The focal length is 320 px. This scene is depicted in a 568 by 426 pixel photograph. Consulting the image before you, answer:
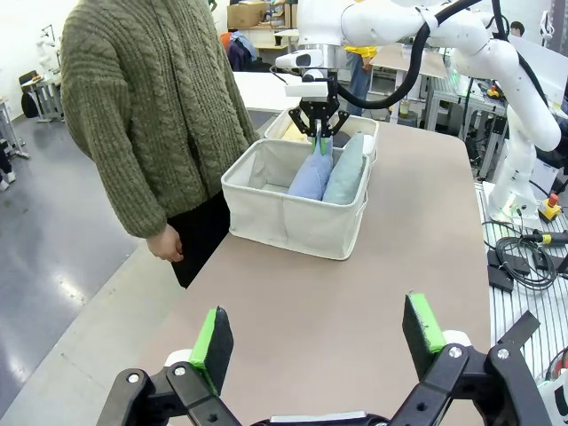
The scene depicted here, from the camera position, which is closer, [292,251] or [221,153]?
[292,251]

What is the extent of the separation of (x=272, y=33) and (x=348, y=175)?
380.0cm

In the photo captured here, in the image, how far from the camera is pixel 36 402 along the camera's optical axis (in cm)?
107.4

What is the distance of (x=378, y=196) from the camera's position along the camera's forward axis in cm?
82.0

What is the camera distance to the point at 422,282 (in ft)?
1.981

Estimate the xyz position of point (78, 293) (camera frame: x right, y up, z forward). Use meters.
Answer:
(-1.225, -0.460, 1.638)

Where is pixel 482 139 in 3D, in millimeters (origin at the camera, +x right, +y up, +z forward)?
(1901, 732, 2590)

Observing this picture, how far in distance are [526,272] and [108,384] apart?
1.720 meters

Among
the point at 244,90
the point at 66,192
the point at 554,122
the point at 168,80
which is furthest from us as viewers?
the point at 66,192

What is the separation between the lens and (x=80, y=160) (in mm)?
2919

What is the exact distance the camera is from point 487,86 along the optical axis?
2261 millimetres

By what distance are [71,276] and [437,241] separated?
6.674ft

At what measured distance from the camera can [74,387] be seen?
1.177 meters

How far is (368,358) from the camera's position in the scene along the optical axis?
489mm

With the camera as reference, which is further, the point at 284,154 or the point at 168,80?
the point at 284,154

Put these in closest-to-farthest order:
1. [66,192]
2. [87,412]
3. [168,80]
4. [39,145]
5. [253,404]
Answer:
[253,404] < [168,80] < [87,412] < [66,192] < [39,145]

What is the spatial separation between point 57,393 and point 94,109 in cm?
146.1

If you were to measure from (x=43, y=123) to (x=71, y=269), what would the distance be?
3734 millimetres

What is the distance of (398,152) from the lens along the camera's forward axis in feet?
3.288

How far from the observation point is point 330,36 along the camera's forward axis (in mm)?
546

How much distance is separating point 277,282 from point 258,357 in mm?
161

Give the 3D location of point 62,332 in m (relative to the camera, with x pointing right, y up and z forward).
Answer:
(-1.226, -0.645, 1.426)
